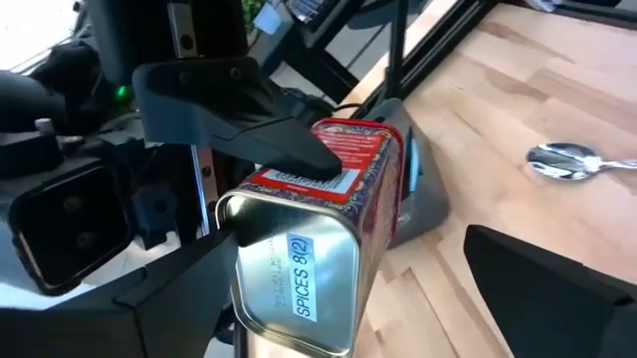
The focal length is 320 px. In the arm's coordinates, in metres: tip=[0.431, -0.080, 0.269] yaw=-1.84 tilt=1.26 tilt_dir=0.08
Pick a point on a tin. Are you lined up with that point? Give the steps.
Tin: at (317, 225)
Where the gripper would land if it went straight down: (351, 238)
Offset right in the picture ≈ 0.004 m
Offset up in the picture ≈ -0.006 m (measured parallel to the ground, though from here the point appears above the landing spot)
Picture right, in the arm's axes = (cos(yaw), sin(yaw)) = (cos(-1.84), sin(-1.84)) = (-0.266, -0.964)
Picture up, in the arm's axes = (-sin(yaw), cos(yaw)) = (0.964, -0.266)
Move = offset right * picture right + offset up * picture up = 0.004 * (-0.266, -0.964) + (-0.006) * (0.964, -0.266) = (-0.007, -0.002) m
New position = tip + move = (0.431, -0.080) + (-0.007, -0.002) = (0.424, -0.082) m
Length of the move = sqrt((-0.007)^2 + (-0.002)^2) = 0.007 m
Lined up (within 0.02 m)? 0.007 < 0.02, so yes
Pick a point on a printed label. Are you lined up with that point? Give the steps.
Printed label: at (300, 244)
Where the gripper would land if it went straight down: (351, 238)
Offset right in the picture ≈ -0.006 m
Offset up in the picture ≈ -0.007 m
Picture right, in the arm's axes = (cos(yaw), sin(yaw)) = (cos(-1.84), sin(-1.84)) = (-0.266, -0.964)
Picture up, in the arm's axes = (-sin(yaw), cos(yaw)) = (0.964, -0.266)
Move = offset right * picture right + offset up * picture up = -0.006 * (-0.266, -0.964) + (-0.007) * (0.964, -0.266) = (-0.005, 0.008) m
New position = tip + move = (0.431, -0.080) + (-0.005, 0.008) = (0.426, -0.072) m
Length of the move = sqrt((-0.005)^2 + 0.008^2) = 0.009 m
Lined up (within 0.02 m)? 0.009 < 0.02, so yes
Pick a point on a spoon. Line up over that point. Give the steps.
Spoon: at (564, 160)
Where the gripper would land if it went straight down: (351, 238)
Offset right in the picture ≈ 0.067 m
Offset up in the picture ≈ 0.180 m
Picture right, in the arm's axes = (cos(yaw), sin(yaw)) = (cos(-1.84), sin(-1.84)) = (-0.266, -0.964)
Picture up, in the arm's axes = (-sin(yaw), cos(yaw)) = (0.964, -0.266)
Move = offset right * picture right + offset up * picture up = 0.067 * (-0.266, -0.964) + 0.180 * (0.964, -0.266) = (0.156, -0.112) m
New position = tip + move = (0.431, -0.080) + (0.156, -0.112) = (0.587, -0.192) m
Length of the move = sqrt(0.156^2 + (-0.112)^2) = 0.192 m
Already lined up (within 0.02 m)? 0.192 >= 0.02, so no
